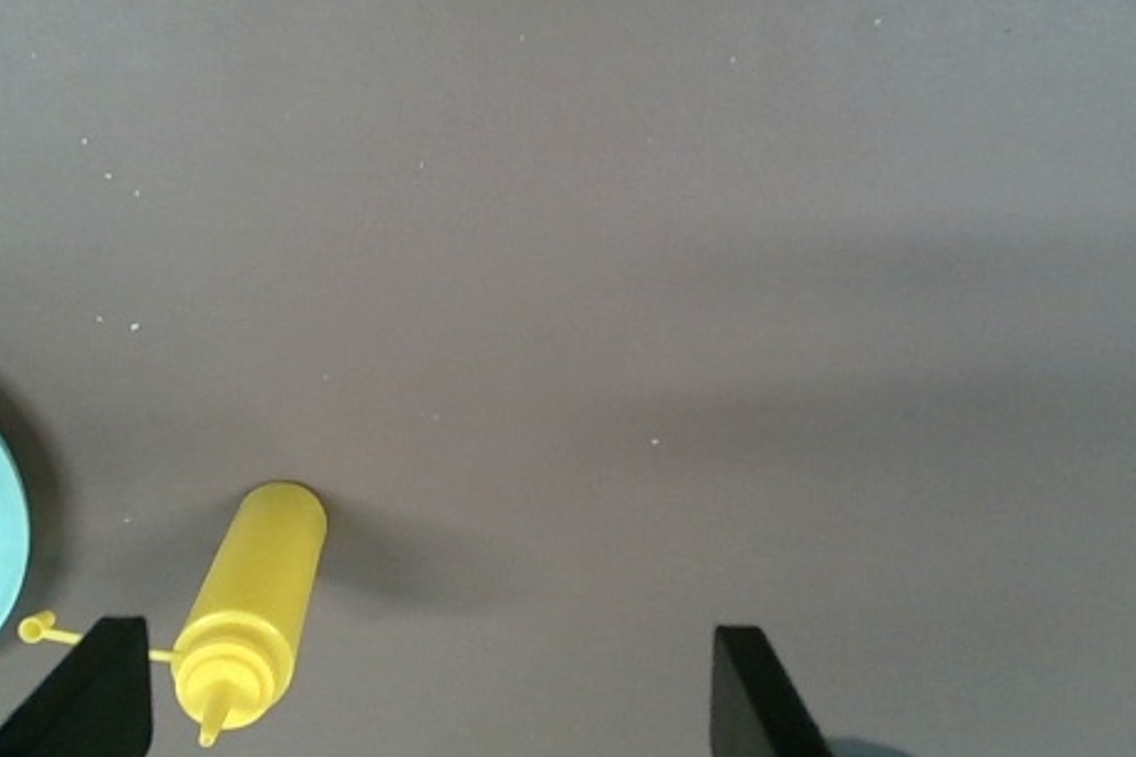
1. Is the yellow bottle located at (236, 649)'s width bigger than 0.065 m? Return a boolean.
False
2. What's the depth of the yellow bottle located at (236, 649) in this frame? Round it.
37 cm.
